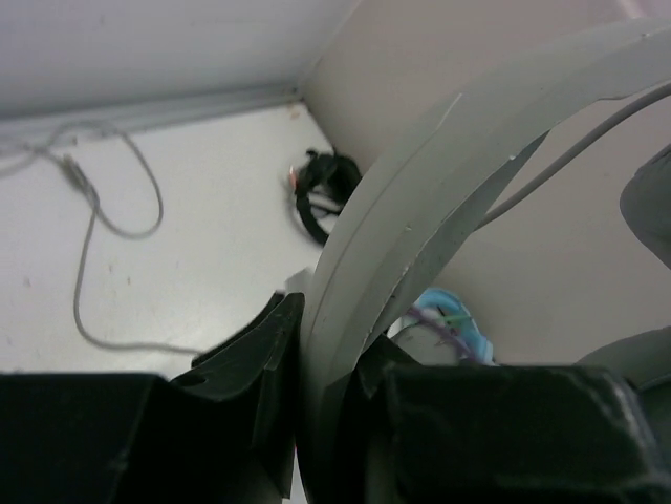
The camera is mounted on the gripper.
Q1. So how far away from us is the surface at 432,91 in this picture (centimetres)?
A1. 81.8 cm.

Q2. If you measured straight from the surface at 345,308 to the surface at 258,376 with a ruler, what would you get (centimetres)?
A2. 2.2 cm.

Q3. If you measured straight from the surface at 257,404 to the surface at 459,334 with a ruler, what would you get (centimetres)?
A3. 87.4 cm.

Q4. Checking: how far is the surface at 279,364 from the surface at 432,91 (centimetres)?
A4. 83.9 cm.

